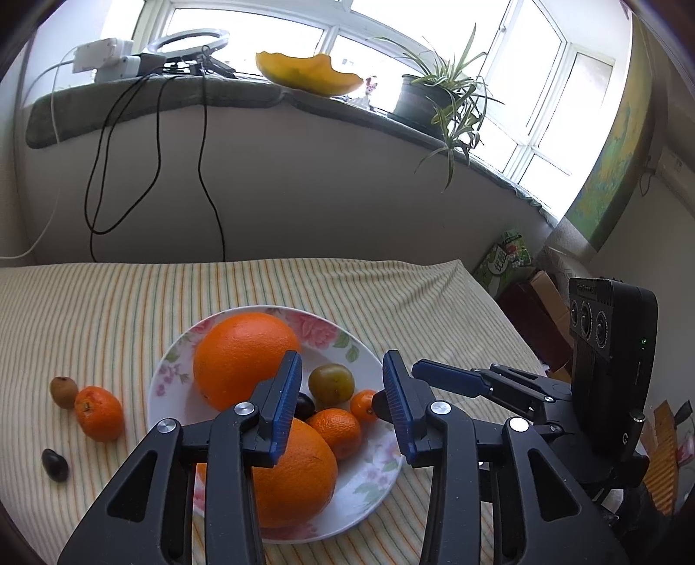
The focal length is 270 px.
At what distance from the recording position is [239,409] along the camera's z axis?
0.254 feet

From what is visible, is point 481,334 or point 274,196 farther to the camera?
point 274,196

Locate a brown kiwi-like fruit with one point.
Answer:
(63, 392)

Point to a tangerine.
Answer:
(98, 412)

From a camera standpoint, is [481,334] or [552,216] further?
[552,216]

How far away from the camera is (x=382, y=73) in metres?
0.91

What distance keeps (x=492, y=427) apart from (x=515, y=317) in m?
0.83

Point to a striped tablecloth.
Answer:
[108,305]

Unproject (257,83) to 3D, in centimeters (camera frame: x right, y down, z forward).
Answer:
(-11.5, -28.0, 27.0)

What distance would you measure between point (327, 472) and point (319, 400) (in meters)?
0.07

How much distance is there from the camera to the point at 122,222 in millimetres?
298

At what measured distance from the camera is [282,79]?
30.1 centimetres

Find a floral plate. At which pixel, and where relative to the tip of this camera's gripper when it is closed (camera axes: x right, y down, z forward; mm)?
(373,470), offset (22, 90, 18)

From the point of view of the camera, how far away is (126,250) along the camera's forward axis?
330 millimetres

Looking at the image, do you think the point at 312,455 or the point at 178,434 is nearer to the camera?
the point at 178,434

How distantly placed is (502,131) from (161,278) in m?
1.95

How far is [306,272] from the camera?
320 millimetres

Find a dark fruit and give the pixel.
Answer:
(54, 464)

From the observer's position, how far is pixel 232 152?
32.0 centimetres

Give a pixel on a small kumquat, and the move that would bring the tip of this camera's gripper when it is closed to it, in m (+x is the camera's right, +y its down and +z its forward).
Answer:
(362, 404), offset (0.015, 0.045, 0.038)

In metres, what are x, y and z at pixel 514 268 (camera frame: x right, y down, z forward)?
(0.525, -0.059, 0.680)

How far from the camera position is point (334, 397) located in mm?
179

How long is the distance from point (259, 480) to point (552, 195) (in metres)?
2.15
